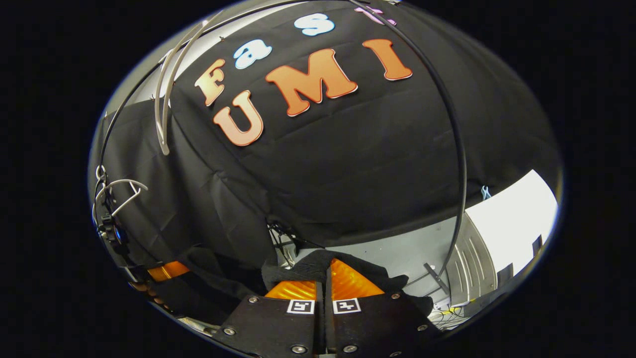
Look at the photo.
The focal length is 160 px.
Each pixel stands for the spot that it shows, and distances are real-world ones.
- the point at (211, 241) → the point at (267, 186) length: 60.5 centimeters
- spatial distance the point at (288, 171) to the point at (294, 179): 6.9 centimeters
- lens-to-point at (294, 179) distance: 95.1 centimeters
